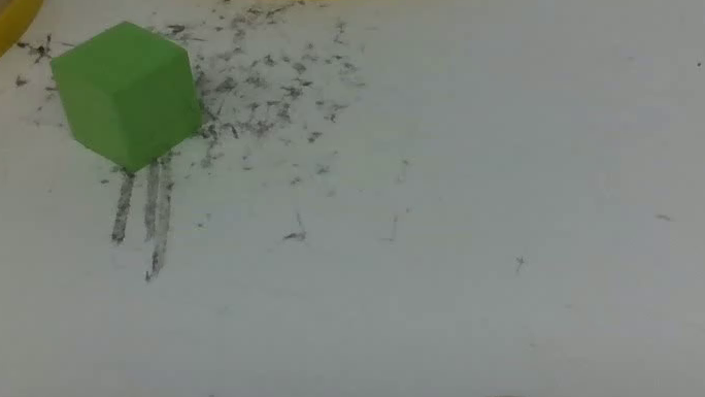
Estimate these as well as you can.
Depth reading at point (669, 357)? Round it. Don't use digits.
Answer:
twenty-six centimetres
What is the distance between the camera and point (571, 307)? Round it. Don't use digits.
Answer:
twenty-eight centimetres
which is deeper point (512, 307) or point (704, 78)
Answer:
point (704, 78)
